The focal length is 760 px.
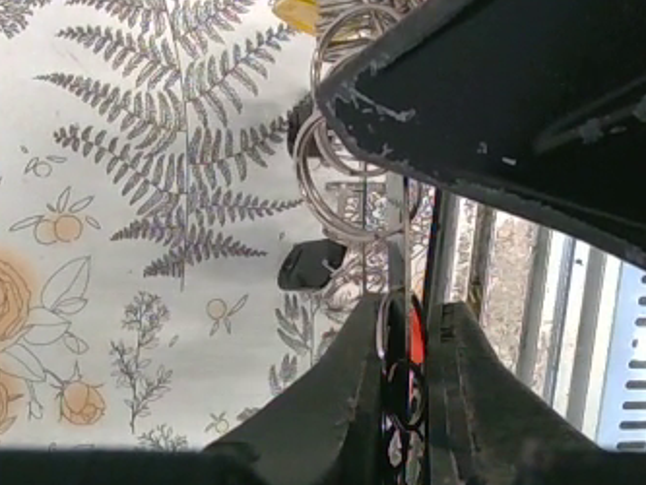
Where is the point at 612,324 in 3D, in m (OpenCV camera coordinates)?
(0.142, 0.041, 0.359)

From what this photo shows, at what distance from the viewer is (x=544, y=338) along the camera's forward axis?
0.354 meters

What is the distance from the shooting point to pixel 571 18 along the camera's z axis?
82 mm

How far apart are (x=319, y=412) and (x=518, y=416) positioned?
23 mm

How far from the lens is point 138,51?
30.3cm

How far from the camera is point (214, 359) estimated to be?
0.328 meters

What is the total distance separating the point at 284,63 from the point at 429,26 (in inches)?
8.86

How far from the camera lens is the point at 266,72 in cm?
31.2

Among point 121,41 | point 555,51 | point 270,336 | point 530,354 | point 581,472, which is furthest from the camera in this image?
point 530,354

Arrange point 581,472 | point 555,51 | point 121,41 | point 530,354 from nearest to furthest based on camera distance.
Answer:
point 581,472, point 555,51, point 121,41, point 530,354

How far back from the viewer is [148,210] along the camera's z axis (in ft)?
1.029

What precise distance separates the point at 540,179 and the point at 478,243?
0.247m

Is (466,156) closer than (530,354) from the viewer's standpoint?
Yes

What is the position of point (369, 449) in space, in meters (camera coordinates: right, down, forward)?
(0.005, 0.020, 0.076)

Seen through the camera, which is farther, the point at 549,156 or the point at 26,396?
the point at 26,396

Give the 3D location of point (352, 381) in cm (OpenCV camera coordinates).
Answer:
(0.4, 1.8, 9.8)

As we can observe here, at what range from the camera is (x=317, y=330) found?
334mm

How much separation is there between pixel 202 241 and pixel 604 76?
0.821 feet

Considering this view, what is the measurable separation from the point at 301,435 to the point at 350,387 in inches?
0.65

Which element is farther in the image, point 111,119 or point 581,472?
point 111,119

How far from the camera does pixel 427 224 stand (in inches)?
13.21

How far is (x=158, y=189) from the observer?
1.026 ft

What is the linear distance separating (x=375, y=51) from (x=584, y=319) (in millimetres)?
288
